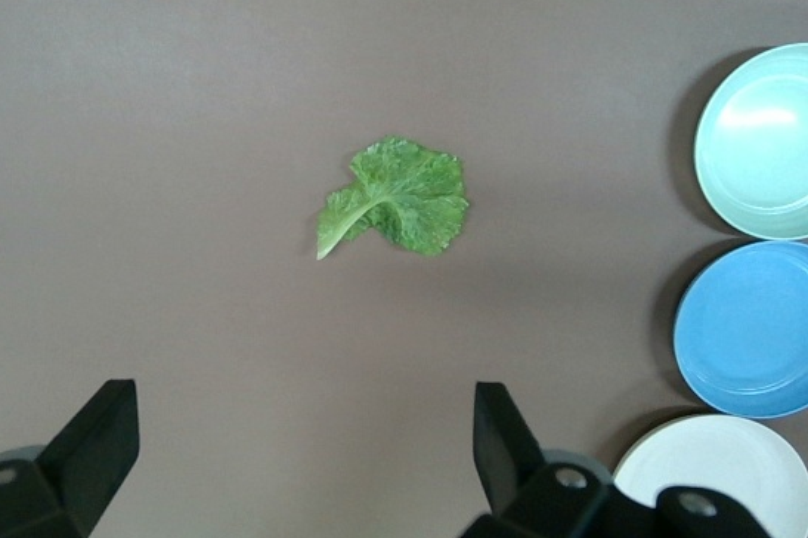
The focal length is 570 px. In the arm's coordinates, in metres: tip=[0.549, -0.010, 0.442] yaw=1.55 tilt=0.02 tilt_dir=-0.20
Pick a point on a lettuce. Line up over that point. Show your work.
Lettuce: pixel (406, 191)
Spot straight below the gripper: (333, 212)
Error right in the picture ~ 0.076 m
Error up in the picture ~ 0.022 m
Picture right, in the arm's axes = (cos(yaw), sin(yaw)) = (cos(1.55), sin(1.55)) = (0.021, 1.000)
Picture up, in the arm's axes = (-sin(yaw), cos(yaw)) = (-1.000, 0.021)
Move = error right * picture right + error up * picture up = 0.076 * (0.021, 1.000) + 0.022 * (-1.000, 0.021) = (-0.020, 0.076) m
Goal = tip + move = (0.549, -0.010) + (-0.020, 0.076) = (0.529, 0.066) m
Length of the move = sqrt((-0.020)**2 + 0.076**2) = 0.079 m
Lined up before the move (within 0.02 m)? 0.079 >= 0.02, so no
